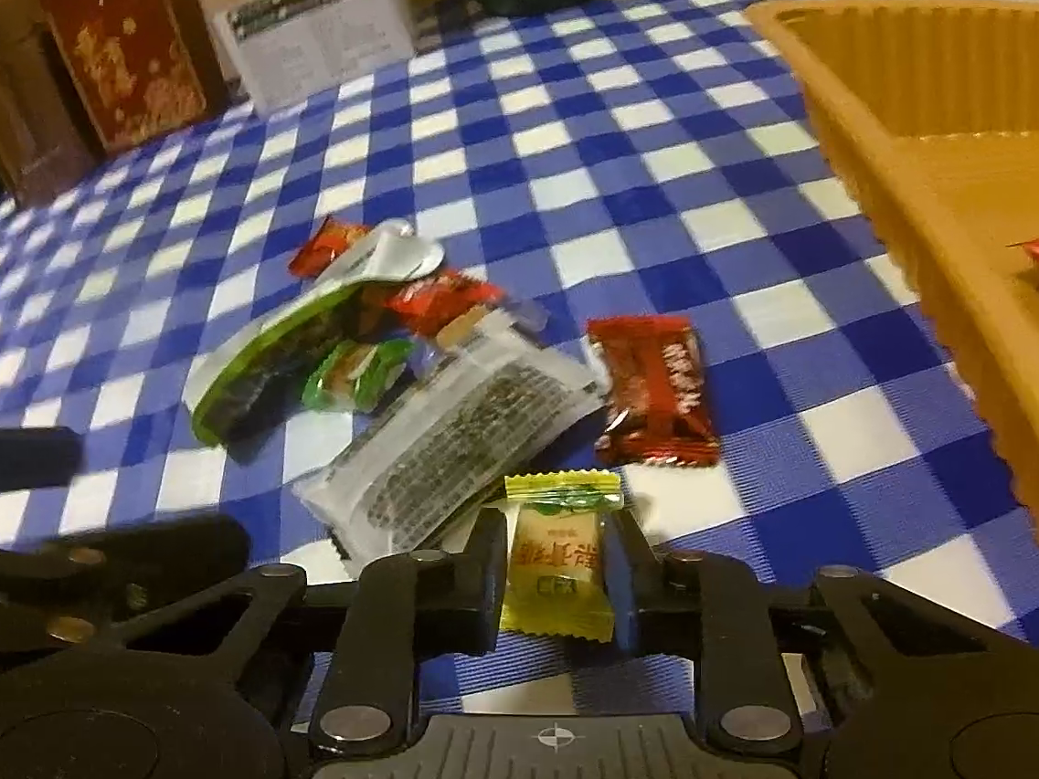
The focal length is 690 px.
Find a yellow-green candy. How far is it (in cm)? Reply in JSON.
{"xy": [559, 567], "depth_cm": 13.4}
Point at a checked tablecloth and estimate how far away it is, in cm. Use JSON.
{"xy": [576, 133], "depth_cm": 33.3}
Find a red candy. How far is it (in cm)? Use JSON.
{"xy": [439, 293], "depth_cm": 23.4}
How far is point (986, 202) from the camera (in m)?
0.239
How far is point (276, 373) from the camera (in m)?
0.228
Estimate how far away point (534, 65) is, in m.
0.408
